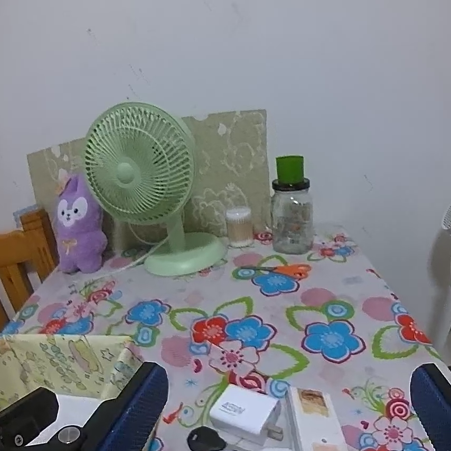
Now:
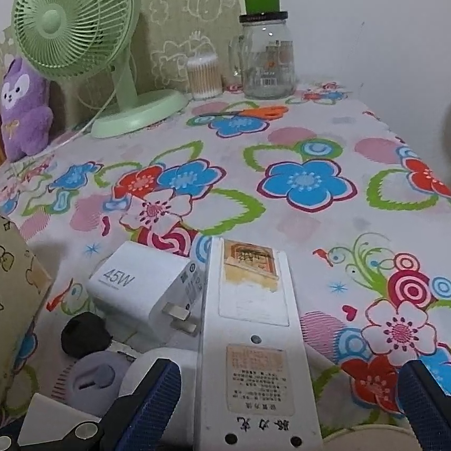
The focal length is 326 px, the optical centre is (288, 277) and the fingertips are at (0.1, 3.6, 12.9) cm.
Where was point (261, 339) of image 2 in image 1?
[326, 440]
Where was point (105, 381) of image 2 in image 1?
out of view
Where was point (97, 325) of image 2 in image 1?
[213, 434]
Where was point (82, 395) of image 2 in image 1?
out of view
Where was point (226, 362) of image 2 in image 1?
out of view
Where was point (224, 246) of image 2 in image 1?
[298, 393]
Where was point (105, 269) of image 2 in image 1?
[221, 402]
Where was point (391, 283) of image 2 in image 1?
[387, 407]
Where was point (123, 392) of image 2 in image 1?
out of view
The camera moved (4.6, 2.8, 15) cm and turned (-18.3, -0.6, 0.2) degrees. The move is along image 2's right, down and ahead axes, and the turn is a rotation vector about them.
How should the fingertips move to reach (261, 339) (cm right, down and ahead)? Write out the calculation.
Same point in image 1: (326, 440)
Lens distortion: too large to triangulate
Depth ≈ 13.1 cm
Right of the camera = (x − centre x) × depth ÷ focal length = (261 − 288) × 13.1 ÷ 326 = -1.1 cm
Down from the camera = (y − centre y) × depth ÷ focal length = (339 − 277) × 13.1 ÷ 326 = 2.5 cm
From the fingertips = (right, down, depth) − fingertips = (-1.1, 2.5, 13.1) − (0.1, 3.6, 12.9) = (-1.2, -1.1, 0.2) cm
Between the fingers? maybe
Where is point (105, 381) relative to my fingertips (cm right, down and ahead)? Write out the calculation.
Same point in image 1: out of view, so can't triangulate
Depth ≈ 14.0 cm
Right of the camera ≈ -9.3 cm
Down from the camera ≈ 5.3 cm
From the fingertips = (right, down, depth) − fingertips = (-9.3, 5.3, 14.0) − (0.1, 3.6, 12.9) = (-9.4, 1.7, 1.1) cm
Between the fingers? no
